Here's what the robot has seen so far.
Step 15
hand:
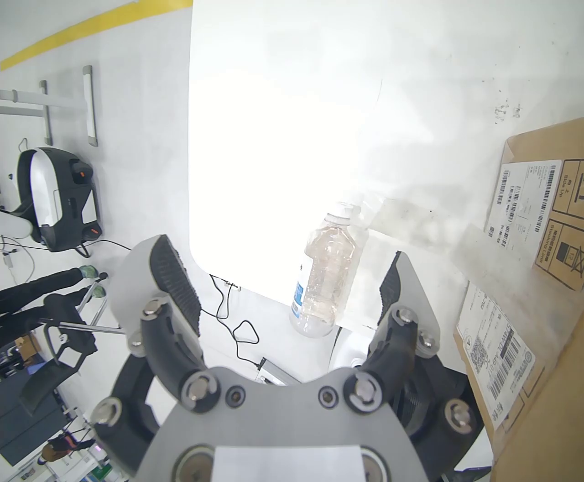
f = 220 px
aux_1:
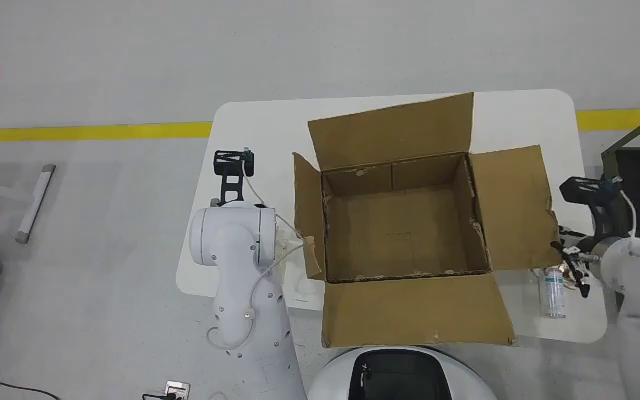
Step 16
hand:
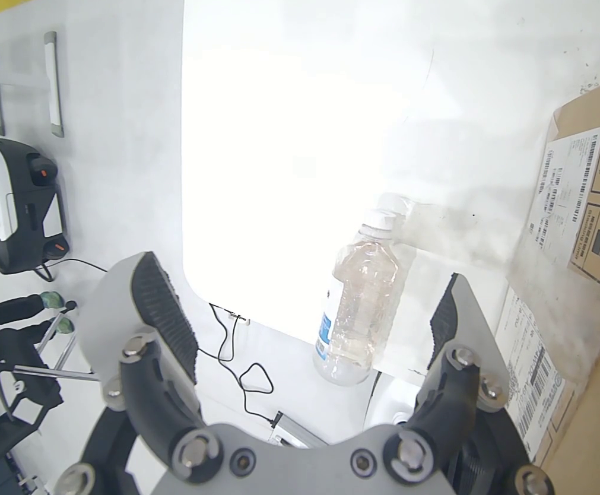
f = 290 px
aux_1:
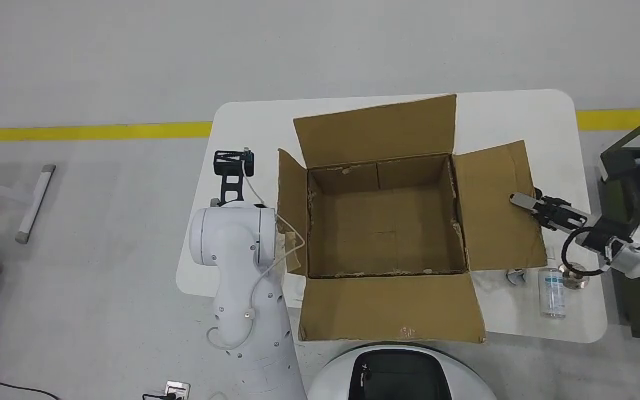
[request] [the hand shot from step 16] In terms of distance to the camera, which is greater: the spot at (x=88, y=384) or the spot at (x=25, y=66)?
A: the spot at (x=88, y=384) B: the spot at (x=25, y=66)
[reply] A
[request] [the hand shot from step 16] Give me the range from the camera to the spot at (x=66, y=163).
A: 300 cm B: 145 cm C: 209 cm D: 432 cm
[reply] B
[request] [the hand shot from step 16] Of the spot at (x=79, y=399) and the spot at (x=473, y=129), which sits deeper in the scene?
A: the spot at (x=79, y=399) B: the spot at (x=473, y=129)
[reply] A
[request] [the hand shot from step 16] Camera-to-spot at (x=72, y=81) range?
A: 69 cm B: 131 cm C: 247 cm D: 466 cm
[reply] B
